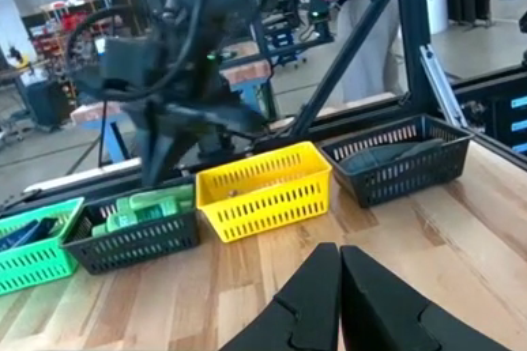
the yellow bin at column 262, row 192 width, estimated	14.3 centimeters
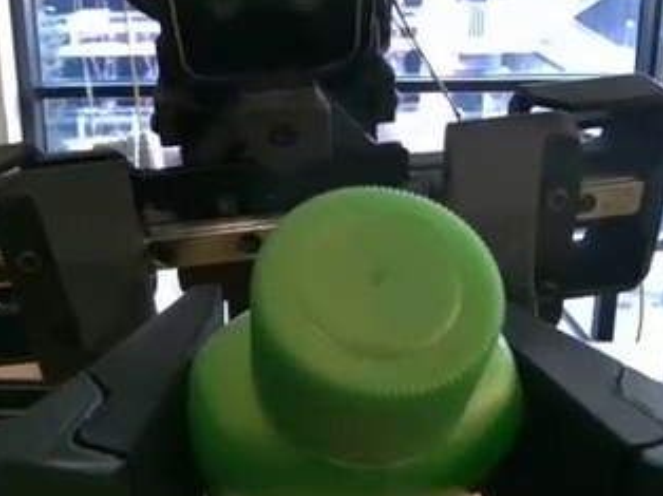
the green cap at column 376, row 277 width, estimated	2.3 centimeters
